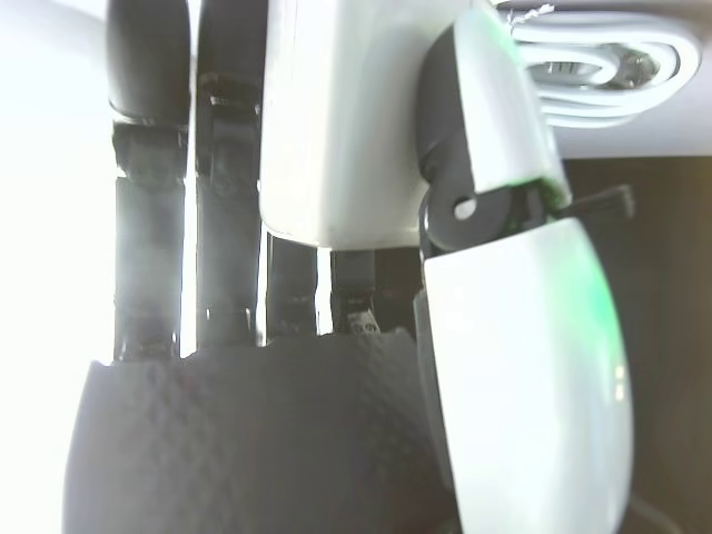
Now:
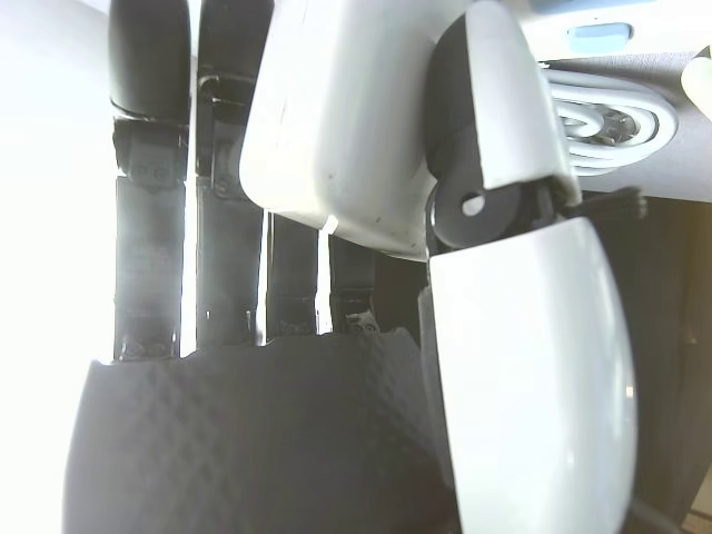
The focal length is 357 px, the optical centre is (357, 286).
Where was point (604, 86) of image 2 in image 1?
[617, 22]
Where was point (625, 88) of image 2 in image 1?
[640, 21]
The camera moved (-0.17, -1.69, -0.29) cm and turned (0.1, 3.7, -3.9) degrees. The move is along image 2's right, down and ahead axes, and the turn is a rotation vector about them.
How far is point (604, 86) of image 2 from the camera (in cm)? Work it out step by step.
Same point in image 1: (617, 22)
Lens distortion: too large to triangulate
Depth by eye ≈ 16.4 cm
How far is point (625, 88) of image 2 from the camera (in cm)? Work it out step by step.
Same point in image 1: (640, 21)
Lens distortion: too large to triangulate
Depth by eye ≈ 16.2 cm
